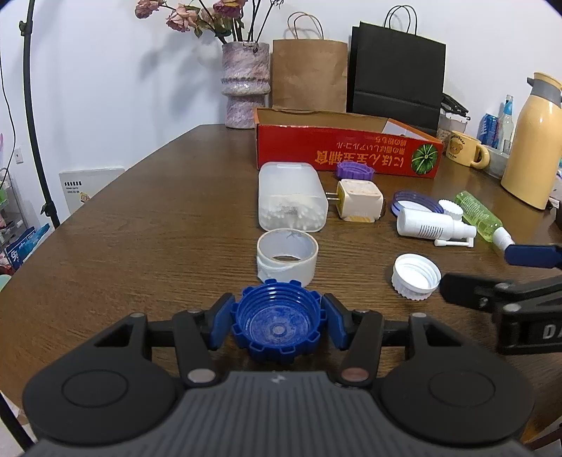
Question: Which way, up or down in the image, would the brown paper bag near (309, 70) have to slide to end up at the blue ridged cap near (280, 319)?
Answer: down

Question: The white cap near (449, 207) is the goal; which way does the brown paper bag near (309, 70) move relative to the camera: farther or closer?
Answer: closer

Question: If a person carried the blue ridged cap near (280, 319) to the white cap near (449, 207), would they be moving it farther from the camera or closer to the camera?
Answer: farther

